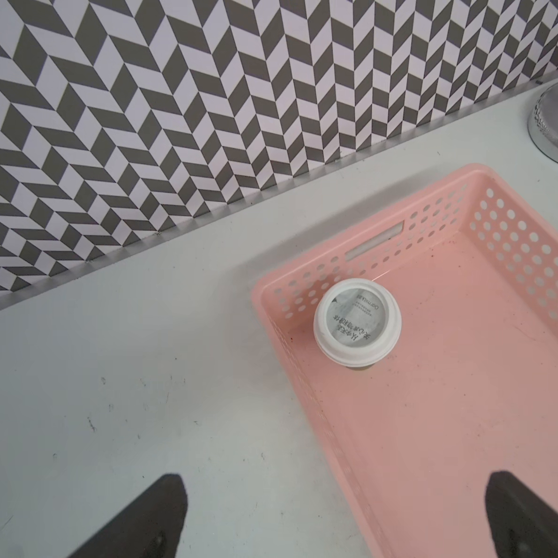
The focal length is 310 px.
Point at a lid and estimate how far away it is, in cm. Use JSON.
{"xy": [356, 313], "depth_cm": 26.7}
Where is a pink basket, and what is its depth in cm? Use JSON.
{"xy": [532, 378], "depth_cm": 30.1}
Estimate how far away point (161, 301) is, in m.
0.382
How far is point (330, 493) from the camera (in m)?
0.280
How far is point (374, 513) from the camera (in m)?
0.269
